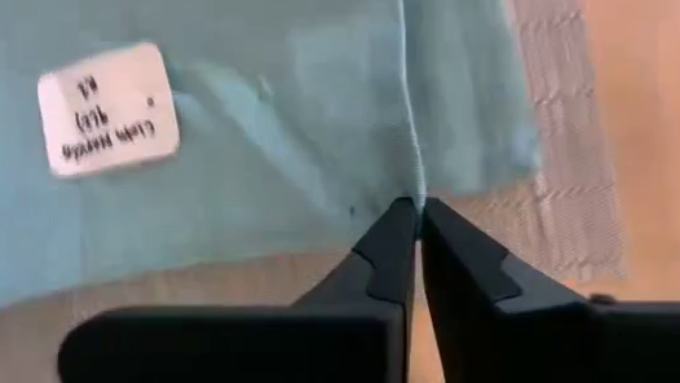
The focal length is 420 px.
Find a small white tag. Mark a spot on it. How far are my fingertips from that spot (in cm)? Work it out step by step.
Where the fingertips would meet: at (430, 223), depth ≈ 10.9 cm
Small white tag: at (106, 102), depth ≈ 14.1 cm
Ahead = object depth - fingertip depth = 14.1 - 10.9 = 3.2 cm
Right of the fingertips ≈ -10.7 cm
Down from the fingertips ≈ -3.5 cm
Distance = sqrt(ahead^2 + right^2 + down^2) = sqrt(3.2^2 + (-10.7)^2 + (-3.5)^2) = 11.7 cm
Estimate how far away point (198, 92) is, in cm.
13.9
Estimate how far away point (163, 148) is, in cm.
14.1
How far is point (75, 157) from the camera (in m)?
0.143
